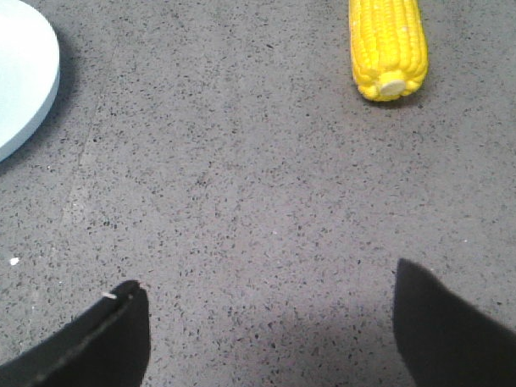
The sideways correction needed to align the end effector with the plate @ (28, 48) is 7.5 in left.
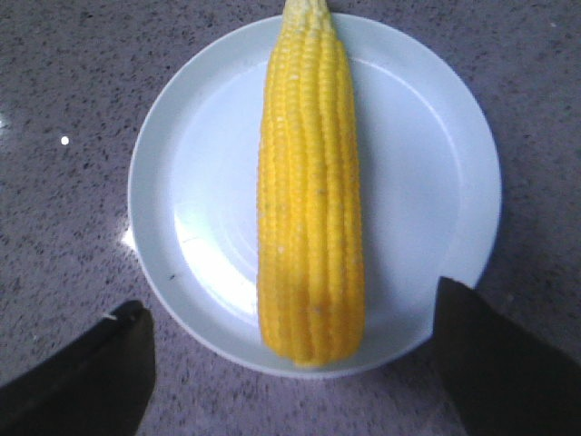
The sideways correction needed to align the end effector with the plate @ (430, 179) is 2.8 in right.
